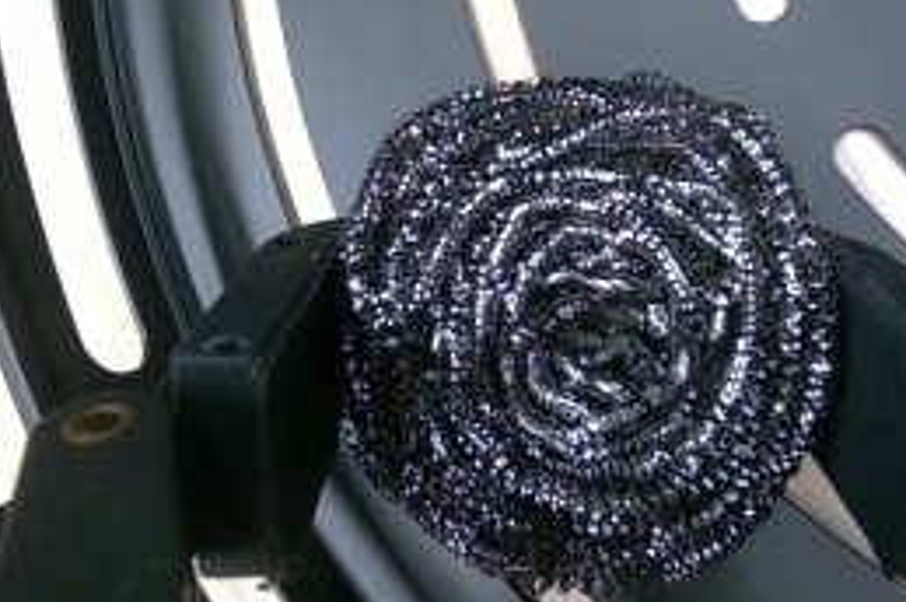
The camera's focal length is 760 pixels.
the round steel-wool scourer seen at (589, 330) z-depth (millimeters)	73
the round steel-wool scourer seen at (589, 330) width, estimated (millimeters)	49
